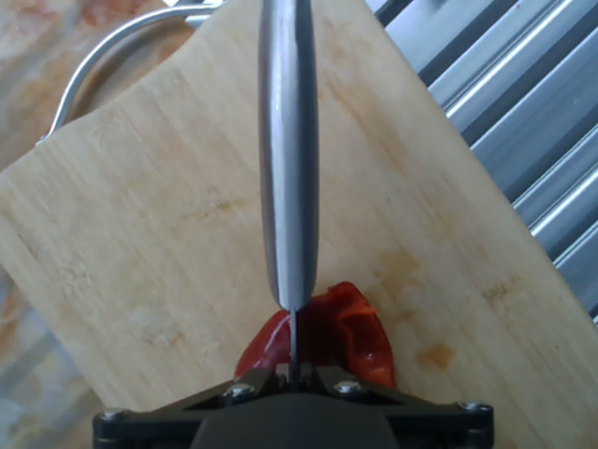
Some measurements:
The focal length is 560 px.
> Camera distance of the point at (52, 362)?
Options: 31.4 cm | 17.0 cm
31.4 cm
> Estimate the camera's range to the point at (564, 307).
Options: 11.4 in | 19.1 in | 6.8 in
11.4 in
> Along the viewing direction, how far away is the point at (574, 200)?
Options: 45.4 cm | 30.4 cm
30.4 cm
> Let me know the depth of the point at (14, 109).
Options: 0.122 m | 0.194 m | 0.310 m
0.310 m
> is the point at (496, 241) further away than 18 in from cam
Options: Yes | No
No
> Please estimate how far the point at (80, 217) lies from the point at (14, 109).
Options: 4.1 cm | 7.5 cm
7.5 cm
